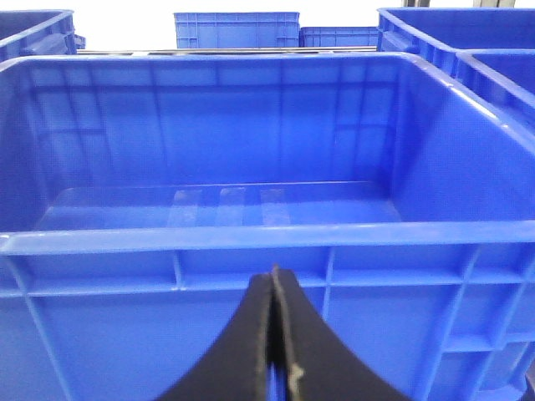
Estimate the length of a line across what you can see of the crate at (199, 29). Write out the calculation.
Physical size ≈ 32.2 cm
Opposite edges: (176, 30), (298, 30)
Size in the image = 298 - 176 = 122 px
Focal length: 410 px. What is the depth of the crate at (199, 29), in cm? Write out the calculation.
Distance from the camera = focal length * physical size / size in the image = 410 * 32.2 / 122 = 108.2 cm
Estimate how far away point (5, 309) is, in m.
0.18
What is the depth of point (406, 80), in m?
0.41
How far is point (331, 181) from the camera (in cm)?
49.5
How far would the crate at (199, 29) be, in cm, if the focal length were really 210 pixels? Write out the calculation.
Distance from the camera = focal length * physical size / size in the image = 210 * 32.2 / 122 = 55.4 cm
